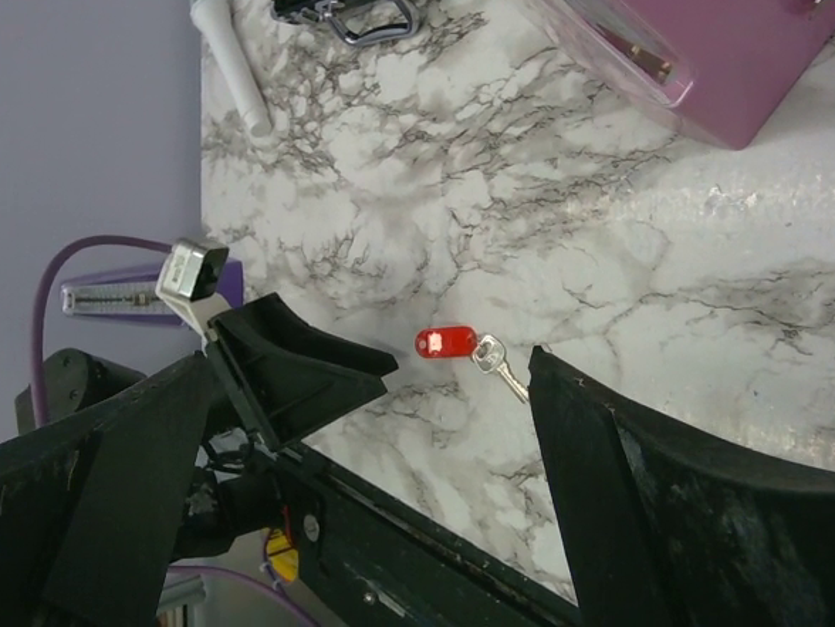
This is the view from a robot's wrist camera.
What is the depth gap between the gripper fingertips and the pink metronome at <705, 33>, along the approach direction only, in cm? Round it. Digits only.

12

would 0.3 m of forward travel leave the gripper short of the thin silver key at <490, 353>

no

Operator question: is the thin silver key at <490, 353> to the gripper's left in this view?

no

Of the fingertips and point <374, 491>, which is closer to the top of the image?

the fingertips

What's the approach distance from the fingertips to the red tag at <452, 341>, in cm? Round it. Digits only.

15

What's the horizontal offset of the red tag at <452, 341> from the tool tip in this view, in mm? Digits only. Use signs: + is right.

51

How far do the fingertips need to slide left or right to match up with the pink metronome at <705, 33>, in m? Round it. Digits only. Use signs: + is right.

0.12

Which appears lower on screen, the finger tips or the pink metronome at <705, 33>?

the finger tips

